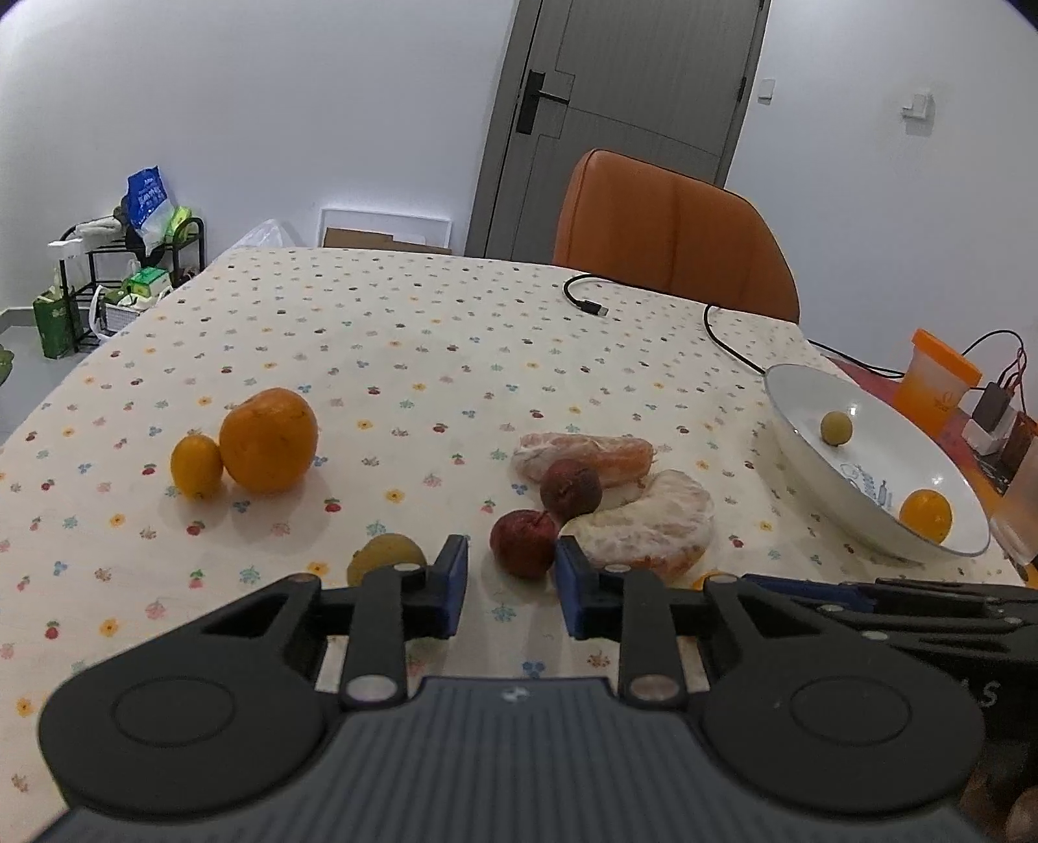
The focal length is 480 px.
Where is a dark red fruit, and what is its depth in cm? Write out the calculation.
Location: (571, 487)
Opposite edges: (541, 501), (598, 476)
Size in pixels = sqrt((598 - 541)^2 + (501 - 476)^2) = 62 px
Actual size ≈ 2.6 cm
Depth = focal length * actual size / size in pixels = 480 * 2.6 / 62 = 20.1 cm
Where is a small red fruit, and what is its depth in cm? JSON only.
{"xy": [523, 542], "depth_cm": 16.5}
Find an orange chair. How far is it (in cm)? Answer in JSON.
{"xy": [675, 234], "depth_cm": 66.6}
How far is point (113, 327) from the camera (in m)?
1.127
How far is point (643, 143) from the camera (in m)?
1.439
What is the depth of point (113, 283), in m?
1.322
